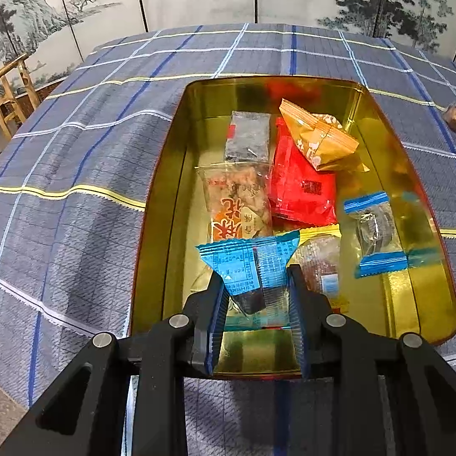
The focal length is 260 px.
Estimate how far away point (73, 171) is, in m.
0.224
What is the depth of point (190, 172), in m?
0.215
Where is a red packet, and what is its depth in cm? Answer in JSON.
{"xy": [300, 185], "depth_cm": 19.4}
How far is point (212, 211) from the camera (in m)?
0.162
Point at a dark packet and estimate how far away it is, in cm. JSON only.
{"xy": [247, 135], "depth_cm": 20.7}
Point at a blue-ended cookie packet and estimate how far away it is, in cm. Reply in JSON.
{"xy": [377, 234], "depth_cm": 16.5}
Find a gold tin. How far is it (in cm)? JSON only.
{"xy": [159, 190], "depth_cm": 16.0}
